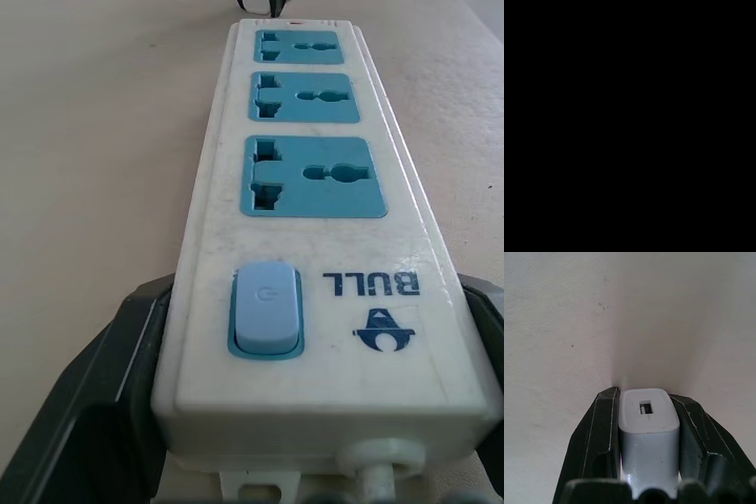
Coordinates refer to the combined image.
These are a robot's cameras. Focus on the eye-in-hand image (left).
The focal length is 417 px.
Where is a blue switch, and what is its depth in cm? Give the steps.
Location: (268, 310)
Opposite edges: (230, 310), (302, 310)
Apparent size = 302 − 230 = 72 px
True size ≈ 1.2 cm
Depth = focal length × true size / apparent size = 417 × 1.2 / 72 = 6.9 cm
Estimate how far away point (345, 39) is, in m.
0.168
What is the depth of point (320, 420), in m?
0.063
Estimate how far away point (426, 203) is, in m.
0.095
